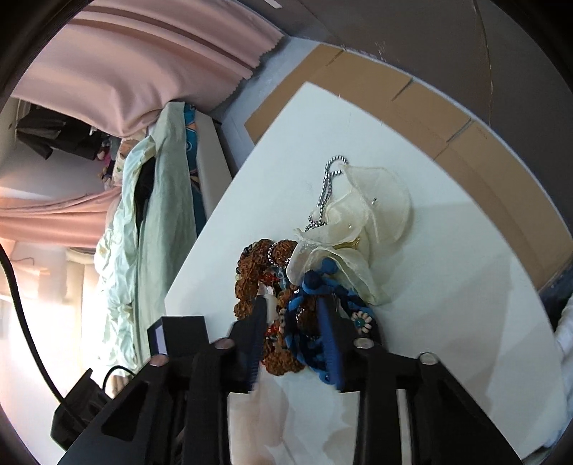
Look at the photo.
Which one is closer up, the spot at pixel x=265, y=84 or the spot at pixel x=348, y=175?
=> the spot at pixel x=348, y=175
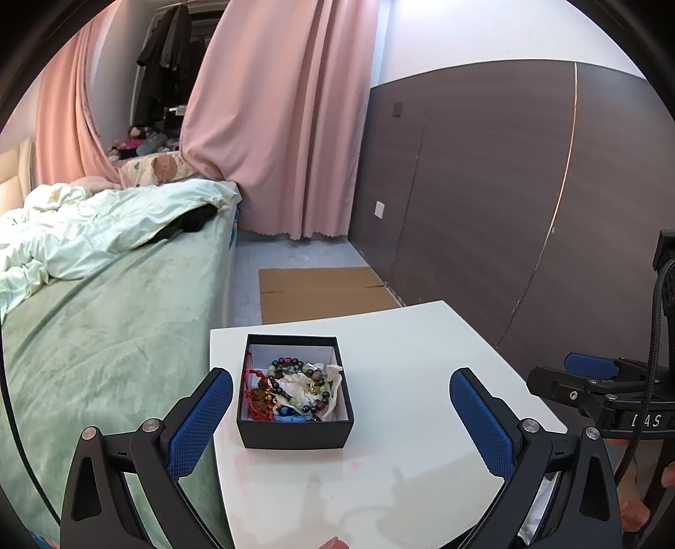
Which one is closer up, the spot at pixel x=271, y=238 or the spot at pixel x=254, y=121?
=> the spot at pixel x=254, y=121
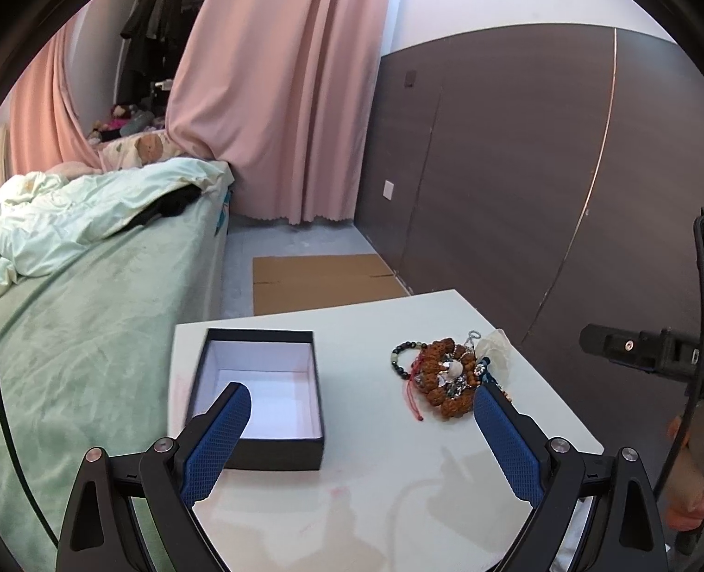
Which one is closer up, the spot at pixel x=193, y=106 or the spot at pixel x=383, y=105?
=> the spot at pixel x=193, y=106
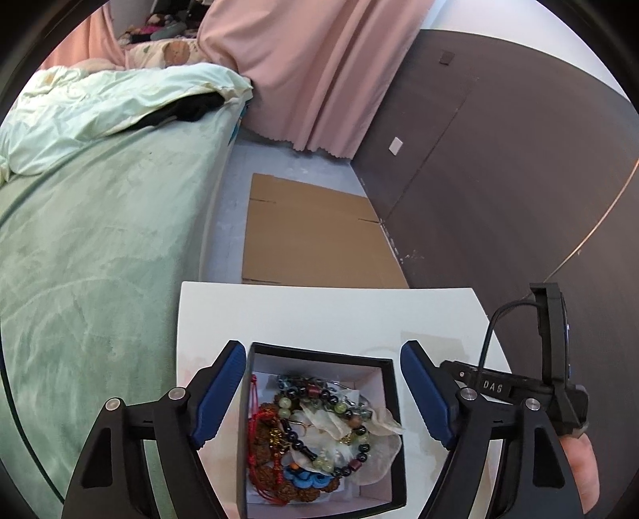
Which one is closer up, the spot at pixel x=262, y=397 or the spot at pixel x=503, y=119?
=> the spot at pixel x=262, y=397
